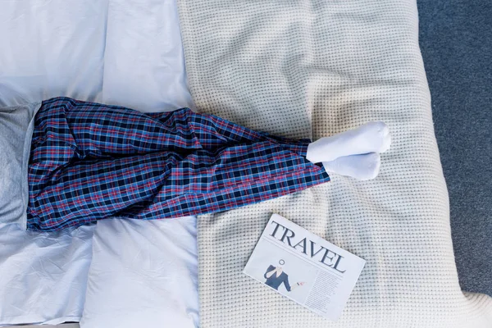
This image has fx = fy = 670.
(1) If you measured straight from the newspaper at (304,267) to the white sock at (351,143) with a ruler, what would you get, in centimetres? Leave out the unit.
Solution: 44.7
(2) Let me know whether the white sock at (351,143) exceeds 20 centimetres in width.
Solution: No
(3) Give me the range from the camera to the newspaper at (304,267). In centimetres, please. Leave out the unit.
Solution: 225.3
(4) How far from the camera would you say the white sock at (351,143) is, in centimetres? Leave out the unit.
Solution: 221.8
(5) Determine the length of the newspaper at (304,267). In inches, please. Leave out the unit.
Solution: 13.9
